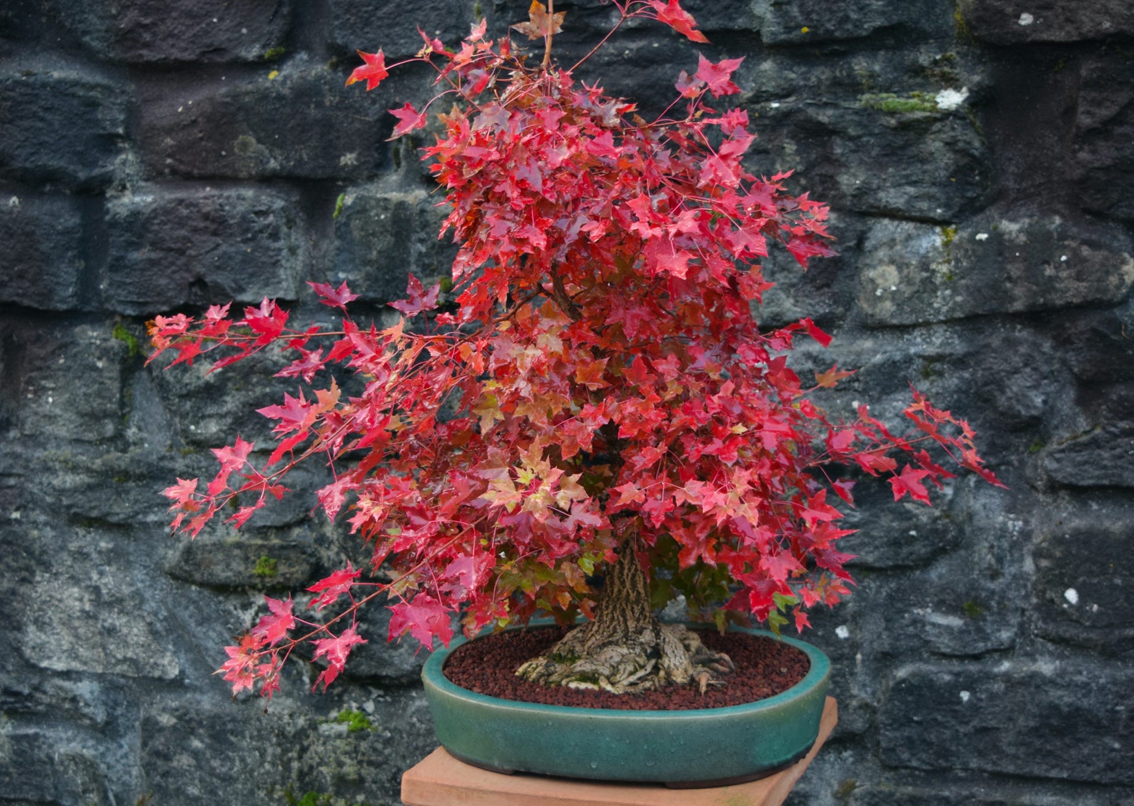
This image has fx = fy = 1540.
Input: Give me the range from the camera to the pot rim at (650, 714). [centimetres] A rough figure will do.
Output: Around 146 centimetres
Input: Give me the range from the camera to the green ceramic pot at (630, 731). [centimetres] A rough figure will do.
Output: Around 146 centimetres
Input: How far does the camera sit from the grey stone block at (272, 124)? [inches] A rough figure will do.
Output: Around 78 inches
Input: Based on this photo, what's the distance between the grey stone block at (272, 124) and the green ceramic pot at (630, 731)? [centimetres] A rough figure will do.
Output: Around 95 centimetres
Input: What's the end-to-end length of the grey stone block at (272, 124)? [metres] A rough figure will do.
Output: Around 0.36 metres
